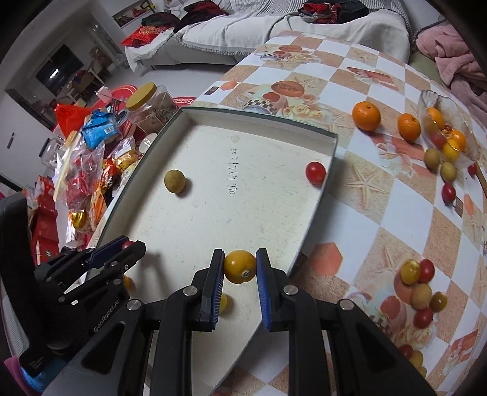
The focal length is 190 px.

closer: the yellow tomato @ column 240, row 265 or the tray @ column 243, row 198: yellow tomato
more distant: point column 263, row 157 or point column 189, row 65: point column 189, row 65
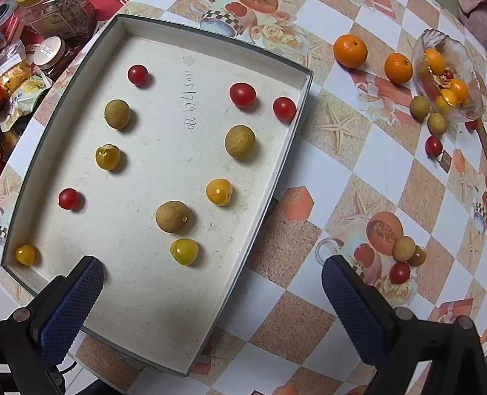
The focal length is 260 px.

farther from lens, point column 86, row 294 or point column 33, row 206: point column 33, row 206
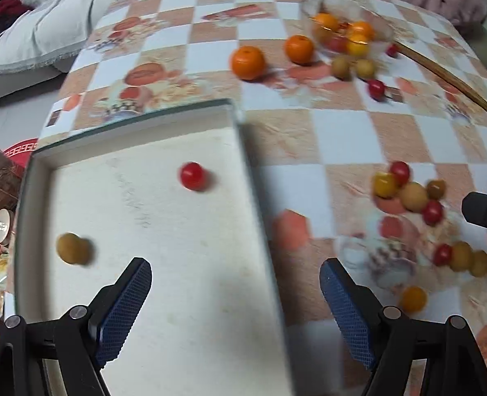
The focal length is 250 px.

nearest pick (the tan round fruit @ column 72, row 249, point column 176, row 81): tan round fruit @ column 72, row 249
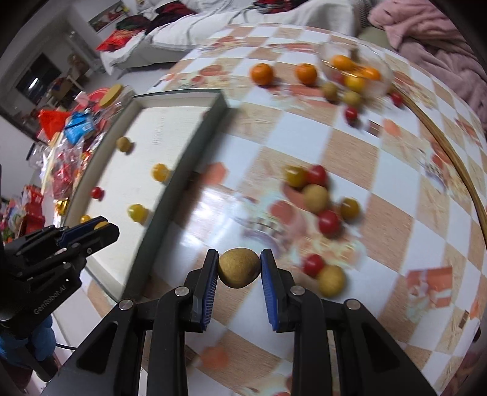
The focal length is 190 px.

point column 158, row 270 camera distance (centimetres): 18.8
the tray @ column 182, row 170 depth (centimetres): 20.0
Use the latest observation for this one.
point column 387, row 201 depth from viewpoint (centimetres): 15.9
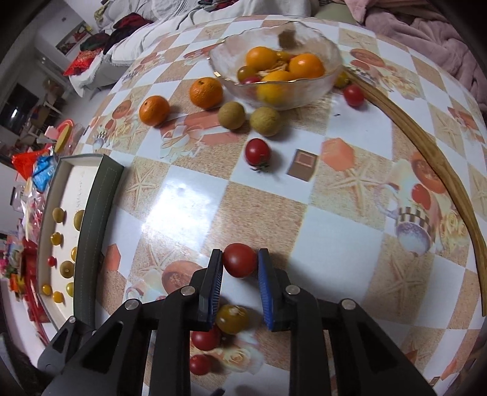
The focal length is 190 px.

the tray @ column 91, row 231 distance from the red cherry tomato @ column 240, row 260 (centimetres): 17.6
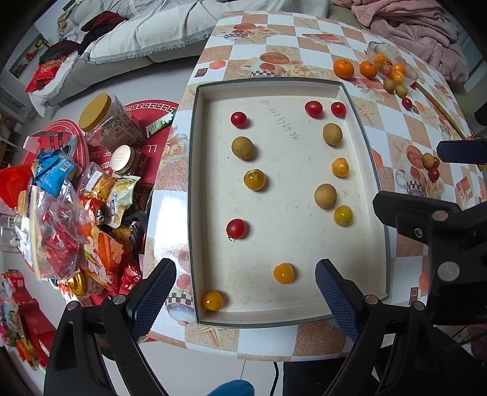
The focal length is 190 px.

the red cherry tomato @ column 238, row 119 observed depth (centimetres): 21.4
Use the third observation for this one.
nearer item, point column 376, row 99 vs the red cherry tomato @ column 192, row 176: red cherry tomato @ column 192, row 176
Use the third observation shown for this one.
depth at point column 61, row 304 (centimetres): 16.2
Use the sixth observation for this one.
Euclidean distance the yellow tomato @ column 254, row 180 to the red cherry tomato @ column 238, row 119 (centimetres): 8.5
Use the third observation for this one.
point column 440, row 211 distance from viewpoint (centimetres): 17.1
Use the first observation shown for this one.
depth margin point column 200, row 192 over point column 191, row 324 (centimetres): 14.0
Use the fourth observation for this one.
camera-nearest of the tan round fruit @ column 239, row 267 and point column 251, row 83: tan round fruit @ column 239, row 267
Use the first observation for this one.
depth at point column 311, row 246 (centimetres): 15.9
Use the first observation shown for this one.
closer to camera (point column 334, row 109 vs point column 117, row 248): point column 117, row 248
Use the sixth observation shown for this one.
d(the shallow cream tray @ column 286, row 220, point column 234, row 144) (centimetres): 10.1
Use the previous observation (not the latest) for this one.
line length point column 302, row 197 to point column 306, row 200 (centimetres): 0.4
